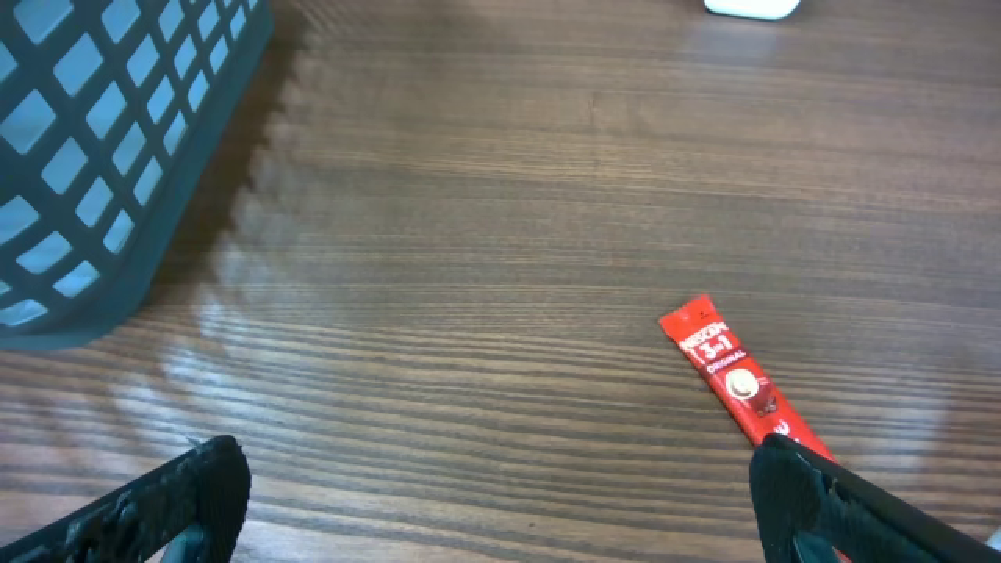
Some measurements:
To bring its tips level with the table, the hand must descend 0.16 m.
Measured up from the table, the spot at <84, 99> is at 0.11 m.
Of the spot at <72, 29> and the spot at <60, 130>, the spot at <60, 130> is lower.
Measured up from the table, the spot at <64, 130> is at 0.11 m.
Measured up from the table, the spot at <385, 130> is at 0.00 m.
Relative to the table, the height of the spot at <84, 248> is 0.07 m.
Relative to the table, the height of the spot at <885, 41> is 0.00 m.
